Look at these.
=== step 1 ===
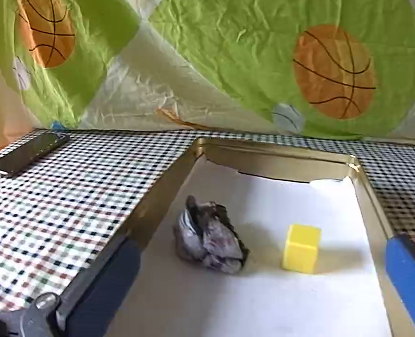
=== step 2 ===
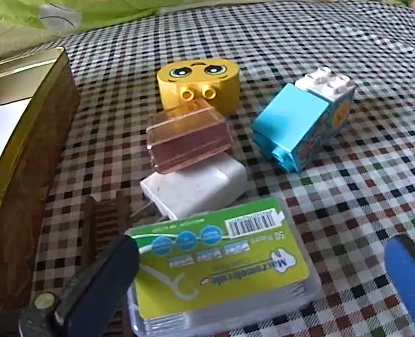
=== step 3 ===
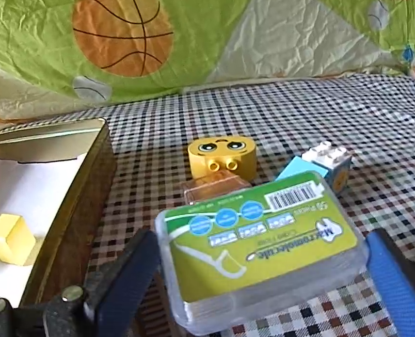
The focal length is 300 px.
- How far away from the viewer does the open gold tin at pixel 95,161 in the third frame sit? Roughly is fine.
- Approximately 25 centimeters.
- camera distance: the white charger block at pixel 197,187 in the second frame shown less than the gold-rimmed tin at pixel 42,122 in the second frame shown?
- Yes.
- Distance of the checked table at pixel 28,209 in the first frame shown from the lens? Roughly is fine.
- Its depth is about 30 centimeters.
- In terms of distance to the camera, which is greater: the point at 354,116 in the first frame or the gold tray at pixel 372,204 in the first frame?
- the point at 354,116 in the first frame
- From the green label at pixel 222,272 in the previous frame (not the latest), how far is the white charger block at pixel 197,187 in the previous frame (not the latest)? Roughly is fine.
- That's roughly 5 centimeters.
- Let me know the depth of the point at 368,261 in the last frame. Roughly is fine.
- Roughly 10 centimeters from the viewpoint.
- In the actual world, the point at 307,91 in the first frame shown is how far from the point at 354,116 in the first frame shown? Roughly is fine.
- About 10 centimeters.
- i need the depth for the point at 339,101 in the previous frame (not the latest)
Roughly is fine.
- I'd estimate 17 centimeters.
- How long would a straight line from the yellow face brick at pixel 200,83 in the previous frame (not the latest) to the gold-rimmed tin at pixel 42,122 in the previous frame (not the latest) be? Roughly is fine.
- Estimated: 12 centimeters.
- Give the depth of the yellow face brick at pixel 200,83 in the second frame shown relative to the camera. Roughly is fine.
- It's about 21 centimeters away.
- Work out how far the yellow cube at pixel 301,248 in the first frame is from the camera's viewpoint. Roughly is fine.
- Somewhere near 21 centimeters.
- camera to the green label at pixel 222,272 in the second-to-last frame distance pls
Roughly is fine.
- The green label at pixel 222,272 in the second-to-last frame sits about 11 centimeters away.
